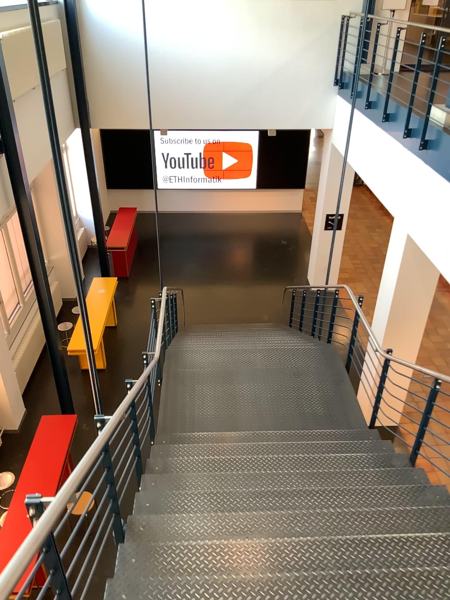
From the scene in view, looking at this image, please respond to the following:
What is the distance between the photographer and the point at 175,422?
498 cm

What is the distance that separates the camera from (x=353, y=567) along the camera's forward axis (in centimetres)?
253

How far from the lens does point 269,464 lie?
394 centimetres

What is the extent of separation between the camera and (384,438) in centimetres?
464

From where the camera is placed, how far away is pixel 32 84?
1.84 meters

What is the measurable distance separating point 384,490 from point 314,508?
24.9 inches

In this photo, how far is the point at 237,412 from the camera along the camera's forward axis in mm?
4969

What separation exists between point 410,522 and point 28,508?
2.39m

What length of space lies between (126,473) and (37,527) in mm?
2123

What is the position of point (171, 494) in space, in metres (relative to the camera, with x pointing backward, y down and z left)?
(-3.38, 1.36, 0.36)

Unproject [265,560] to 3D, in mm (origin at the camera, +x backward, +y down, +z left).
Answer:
(-2592, 1386, -212)

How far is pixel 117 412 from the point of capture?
249 centimetres

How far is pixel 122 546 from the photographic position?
8.91ft

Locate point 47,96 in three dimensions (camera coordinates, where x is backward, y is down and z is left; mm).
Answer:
(-1894, -750, 673)

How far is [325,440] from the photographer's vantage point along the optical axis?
14.8ft
